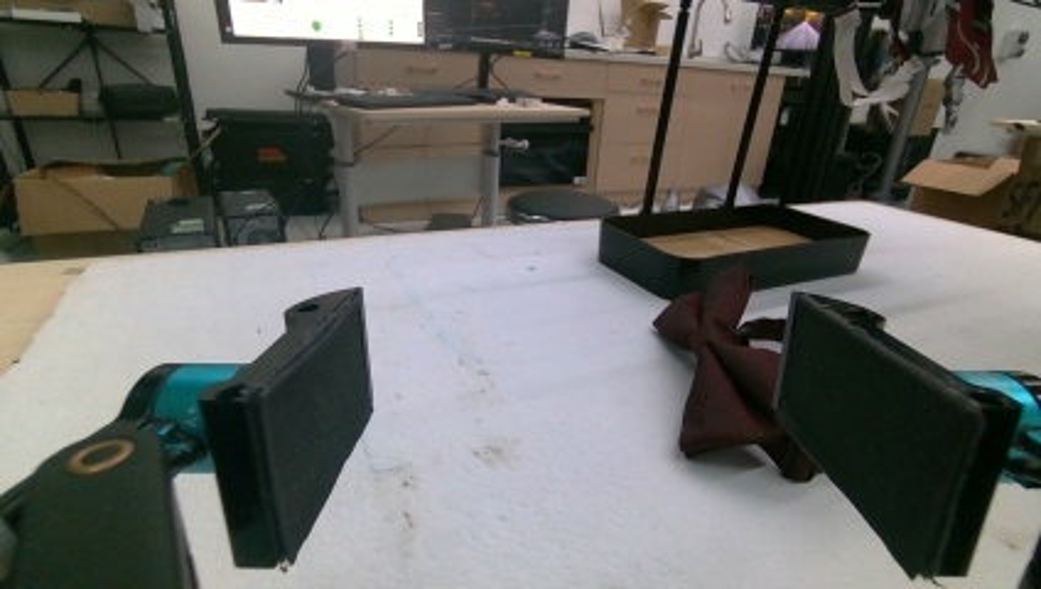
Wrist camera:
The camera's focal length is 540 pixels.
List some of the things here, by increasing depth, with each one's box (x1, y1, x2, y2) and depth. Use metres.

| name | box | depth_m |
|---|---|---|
| white desk | [0, 204, 1041, 589] | 0.214 |
| black storage box | [599, 206, 869, 299] | 0.328 |
| black storage box | [137, 196, 219, 253] | 1.359 |
| black keyboard | [331, 93, 476, 110] | 1.393 |
| black stool | [506, 189, 619, 223] | 1.436 |
| black storage box | [219, 191, 285, 245] | 1.524 |
| cardboard box | [904, 133, 1041, 238] | 1.801 |
| white desk | [322, 103, 589, 236] | 1.817 |
| cardboard box | [15, 160, 196, 236] | 1.942 |
| cardboard box | [5, 88, 81, 118] | 2.186 |
| wooden drawer cabinet | [356, 49, 479, 88] | 2.336 |
| black storage box | [206, 108, 334, 216] | 2.443 |
| wooden drawer cabinet | [493, 56, 606, 98] | 2.617 |
| wooden drawer cabinet | [602, 93, 690, 145] | 2.901 |

